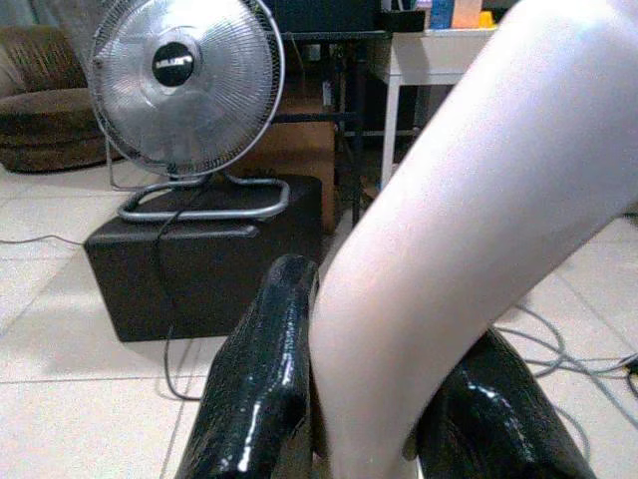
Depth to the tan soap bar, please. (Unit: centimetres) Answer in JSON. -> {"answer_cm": null}
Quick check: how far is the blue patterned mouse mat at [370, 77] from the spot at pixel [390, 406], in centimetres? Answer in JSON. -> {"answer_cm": null}
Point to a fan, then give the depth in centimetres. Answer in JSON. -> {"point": [183, 75], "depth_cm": 75.0}
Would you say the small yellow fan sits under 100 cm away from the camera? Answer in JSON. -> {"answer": null}
